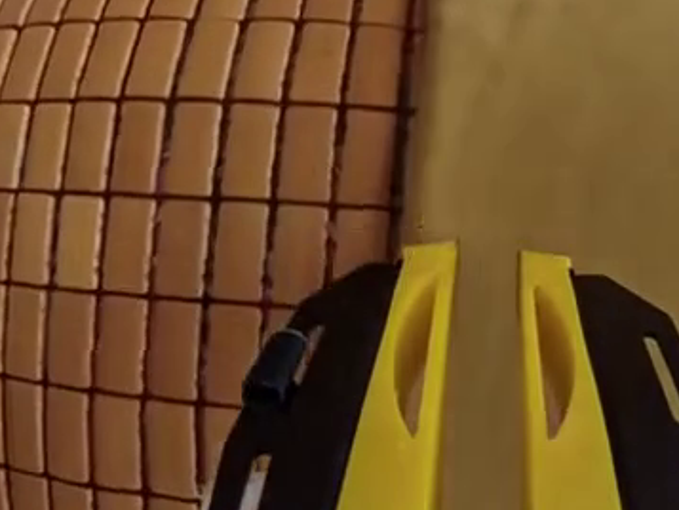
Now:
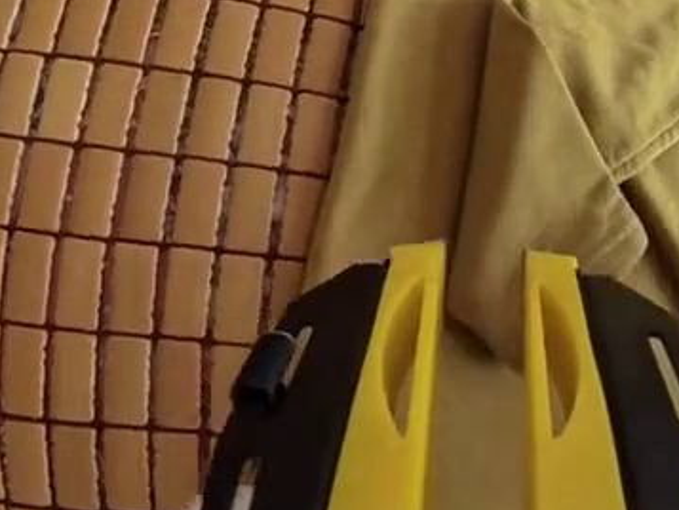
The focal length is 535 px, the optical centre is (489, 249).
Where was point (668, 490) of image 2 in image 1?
on the gripper
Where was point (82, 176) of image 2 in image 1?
[104, 331]
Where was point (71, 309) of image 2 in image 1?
[109, 474]
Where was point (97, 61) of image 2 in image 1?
[106, 192]
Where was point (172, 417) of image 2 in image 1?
out of view
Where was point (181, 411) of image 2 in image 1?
out of view
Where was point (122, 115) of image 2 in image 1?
[138, 258]
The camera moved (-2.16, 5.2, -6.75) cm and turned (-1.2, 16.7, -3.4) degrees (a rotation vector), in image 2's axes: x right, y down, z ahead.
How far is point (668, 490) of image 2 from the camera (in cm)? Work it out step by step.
Same point in image 1: it moves with the camera, so can't triangulate
Depth: about 7.0 cm
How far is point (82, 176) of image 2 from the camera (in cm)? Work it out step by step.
Same point in image 1: (104, 331)
Lens distortion: too large to triangulate
Depth: about 19.8 cm
